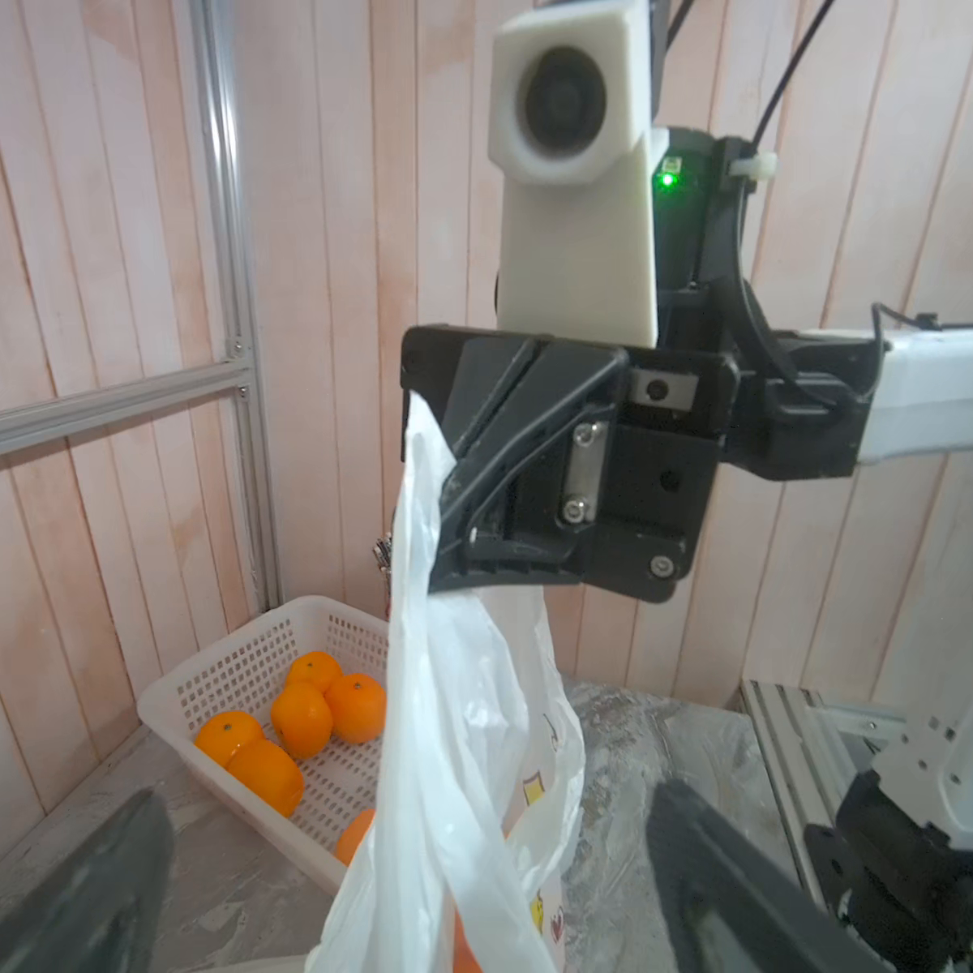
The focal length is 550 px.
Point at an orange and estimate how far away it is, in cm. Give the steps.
Location: (261, 765)
Edges: (240, 748), (301, 798)
Size in the image = √((301 - 240)² + (798 - 748)²) = 79 px
True size ≈ 7.5 cm
Depth = focal length × true size / size in the image = 550 × 7.5 / 79 = 52.2 cm
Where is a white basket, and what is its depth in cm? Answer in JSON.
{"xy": [234, 674], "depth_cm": 63.5}
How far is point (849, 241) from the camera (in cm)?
56.9
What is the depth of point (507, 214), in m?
0.154
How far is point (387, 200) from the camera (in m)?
0.686
